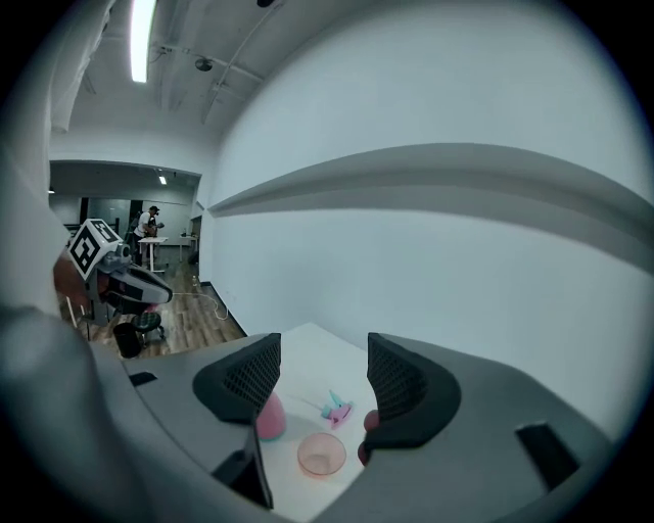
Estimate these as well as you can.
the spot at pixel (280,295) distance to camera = 102.9 cm
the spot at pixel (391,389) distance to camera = 6.1 cm
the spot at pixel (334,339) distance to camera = 63.6 cm
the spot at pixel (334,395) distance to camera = 35.3 cm
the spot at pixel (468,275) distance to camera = 38.8 cm
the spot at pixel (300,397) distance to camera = 33.5 cm
